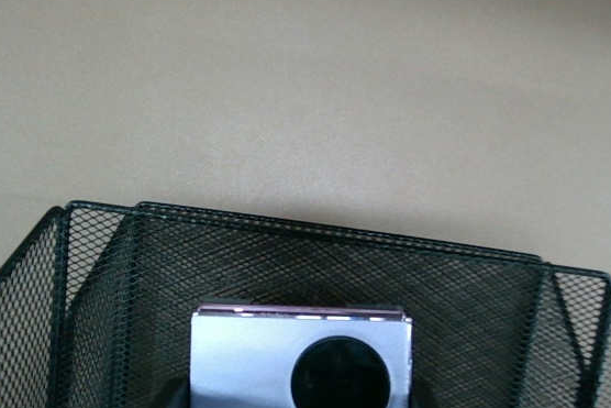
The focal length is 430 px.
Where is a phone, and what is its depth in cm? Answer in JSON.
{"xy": [306, 399], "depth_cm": 14.0}
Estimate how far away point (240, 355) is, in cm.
14.3
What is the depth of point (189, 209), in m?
0.24
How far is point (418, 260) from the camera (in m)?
0.26
